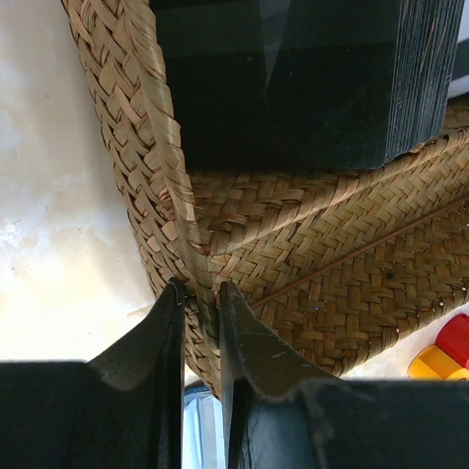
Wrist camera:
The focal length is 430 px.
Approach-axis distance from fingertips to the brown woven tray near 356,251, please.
6.3cm
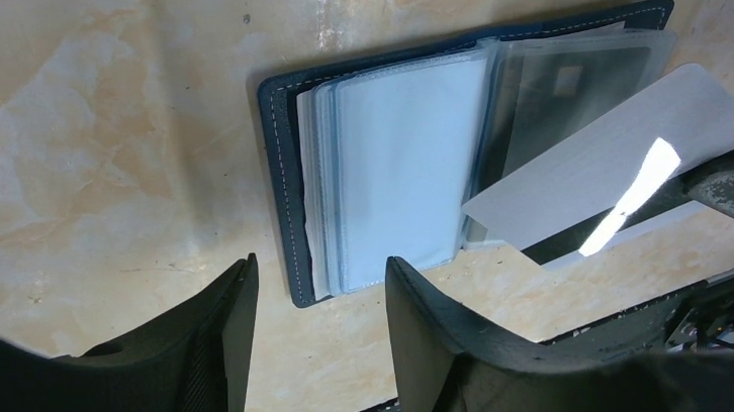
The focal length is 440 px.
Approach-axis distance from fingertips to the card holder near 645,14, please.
8.1cm
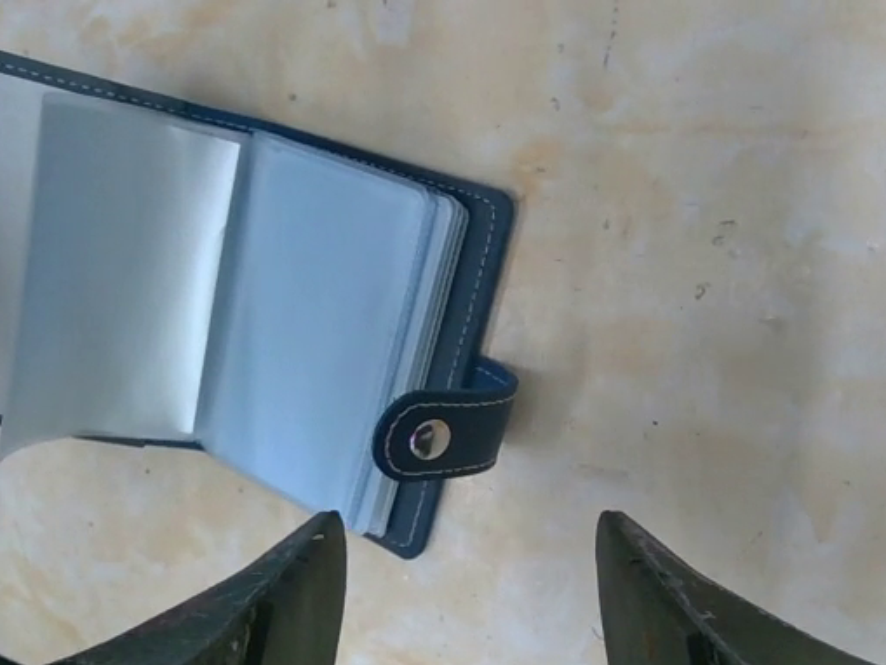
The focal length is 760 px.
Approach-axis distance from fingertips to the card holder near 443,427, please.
2.6cm
